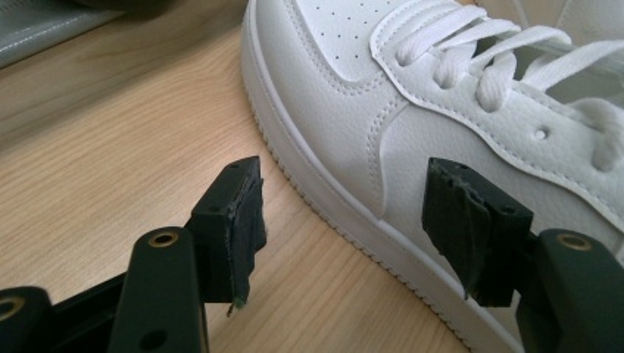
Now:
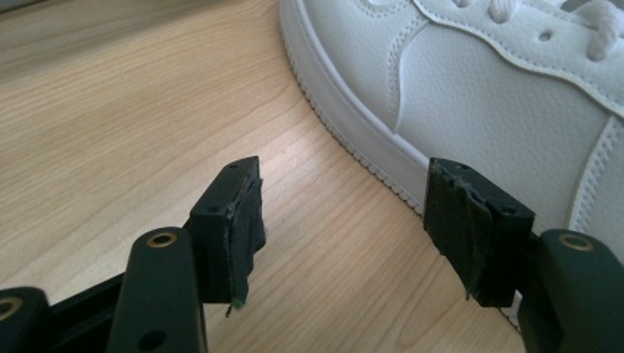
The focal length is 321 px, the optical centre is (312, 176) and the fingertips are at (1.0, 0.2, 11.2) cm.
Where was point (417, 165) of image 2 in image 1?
[407, 253]
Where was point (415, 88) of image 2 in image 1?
[399, 176]
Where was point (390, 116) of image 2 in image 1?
[374, 204]
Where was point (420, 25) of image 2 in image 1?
[399, 107]
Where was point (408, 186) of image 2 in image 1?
[397, 265]
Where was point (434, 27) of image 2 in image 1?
[416, 109]
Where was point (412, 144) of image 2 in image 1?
[399, 231]
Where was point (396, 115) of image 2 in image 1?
[380, 203]
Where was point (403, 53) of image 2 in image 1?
[383, 138]
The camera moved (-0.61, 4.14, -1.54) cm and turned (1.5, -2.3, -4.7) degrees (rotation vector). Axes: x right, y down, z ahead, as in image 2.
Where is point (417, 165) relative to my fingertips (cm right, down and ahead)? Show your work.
Match in image 1: (407, 253)
Lens distortion: small
Corrected for the turn = (407, 253) rotated by (-1.5, 2.3, 4.7) degrees = (415, 271)
Parallax in y = 271 - 165 = 106 px
Pixels from centre = 271 - 176 = 95 px
Depth = (focal length * move down - pixels from centre * move ahead) / parallax = (321 * 4.14 - 95 * (-1.54)) / 106 = (1328.94 - (-146.3)) / 106 = 1475.24 / 106 = 13.9 cm
Right of the camera = (x - centre x) * depth / focal length = (417 - 312) * 13.9 / 321 = 4.5 cm
Down from the camera = (y - centre y) * depth / focal length = (165 - 176) * 13.9 / 321 = -0.5 cm
Offset = (right, down, depth) - fingertips = (4.5, -0.5, 13.9) - (1.0, 0.2, 11.2) = (3.5, -0.7, 2.7) cm
If I closed now, would that point be between the fingertips? no
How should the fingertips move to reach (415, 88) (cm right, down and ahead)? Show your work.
Match in image 1: (399, 176)
Lens distortion: small
Corrected for the turn = (399, 176) rotated by (-1.5, 2.3, 4.7) degrees = (412, 192)
Parallax in y = 192 - 88 = 104 px
Pixels from centre = 192 - 176 = 16 px
Depth = (focal length * move down - pixels from centre * move ahead) / parallax = (321 * 4.14 - 16 * (-1.54)) / 104 = (1328.94 - (-24.64)) / 104 = 1353.58 / 104 = 13.0 cm
Right of the camera = (x - centre x) * depth / focal length = (415 - 312) * 13.0 / 321 = 4.2 cm
Down from the camera = (y - centre y) * depth / focal length = (88 - 176) * 13.0 / 321 = -3.6 cm
Offset = (right, down, depth) - fingertips = (4.2, -3.6, 13.0) - (1.0, 0.2, 11.2) = (3.2, -3.8, 1.8) cm
If I closed now, would that point be between the fingertips? no
